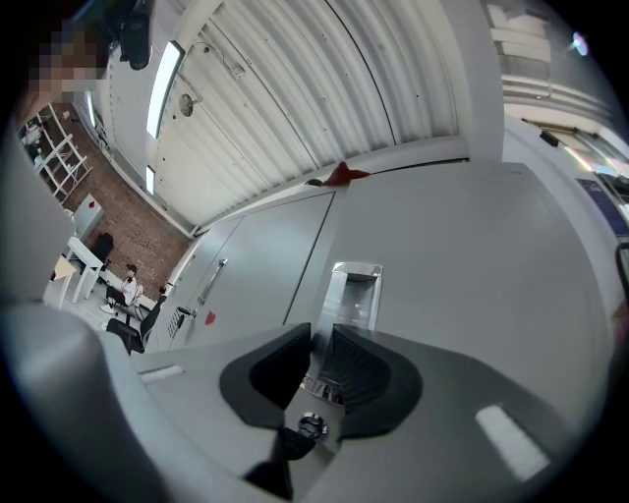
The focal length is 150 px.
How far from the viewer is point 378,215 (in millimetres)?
161

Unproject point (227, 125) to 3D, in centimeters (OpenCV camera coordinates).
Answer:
(-91.7, -129.8, 114.3)

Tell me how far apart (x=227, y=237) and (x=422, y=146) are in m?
1.223

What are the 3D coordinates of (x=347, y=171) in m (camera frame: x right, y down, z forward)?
(0.054, -0.132, 0.231)

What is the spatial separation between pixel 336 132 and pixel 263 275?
1.317 meters

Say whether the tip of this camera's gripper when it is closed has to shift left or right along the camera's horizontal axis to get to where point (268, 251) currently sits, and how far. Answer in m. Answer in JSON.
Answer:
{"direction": "left", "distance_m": 0.067}

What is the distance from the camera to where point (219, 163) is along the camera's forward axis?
165.6 centimetres

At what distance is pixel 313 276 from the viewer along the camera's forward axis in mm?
158

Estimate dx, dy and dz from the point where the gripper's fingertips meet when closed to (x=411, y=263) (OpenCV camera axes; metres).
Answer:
(0.089, -0.041, 0.008)

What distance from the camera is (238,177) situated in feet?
5.921

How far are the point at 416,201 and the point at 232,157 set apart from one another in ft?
6.847

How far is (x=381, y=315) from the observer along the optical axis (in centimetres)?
10.5

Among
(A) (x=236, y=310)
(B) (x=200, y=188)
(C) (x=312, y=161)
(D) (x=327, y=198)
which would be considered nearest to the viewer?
(A) (x=236, y=310)

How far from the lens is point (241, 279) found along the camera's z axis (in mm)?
221

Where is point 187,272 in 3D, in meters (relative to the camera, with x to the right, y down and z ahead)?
(-0.428, 0.077, 0.402)

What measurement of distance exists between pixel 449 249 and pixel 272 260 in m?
0.206

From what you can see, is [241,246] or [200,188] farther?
[200,188]

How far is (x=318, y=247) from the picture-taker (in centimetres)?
18.0

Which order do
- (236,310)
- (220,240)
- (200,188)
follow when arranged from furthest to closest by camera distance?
(200,188), (220,240), (236,310)

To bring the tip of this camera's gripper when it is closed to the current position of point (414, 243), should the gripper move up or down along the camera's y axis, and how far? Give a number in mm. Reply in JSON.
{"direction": "up", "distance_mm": 59}

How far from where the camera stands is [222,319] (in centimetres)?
18.6

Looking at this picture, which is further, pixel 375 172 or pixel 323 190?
pixel 375 172

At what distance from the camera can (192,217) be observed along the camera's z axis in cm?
374.5

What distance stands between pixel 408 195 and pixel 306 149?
4.557 feet

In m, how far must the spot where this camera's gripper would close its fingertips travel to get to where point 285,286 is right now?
0.069

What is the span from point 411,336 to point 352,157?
4.542 feet
